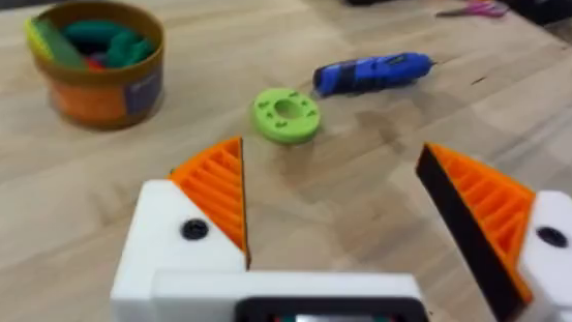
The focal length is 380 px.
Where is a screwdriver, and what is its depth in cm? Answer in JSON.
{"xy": [362, 75], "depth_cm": 54.3}
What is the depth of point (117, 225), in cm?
37.3
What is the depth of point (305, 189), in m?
0.435
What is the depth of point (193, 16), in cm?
63.9
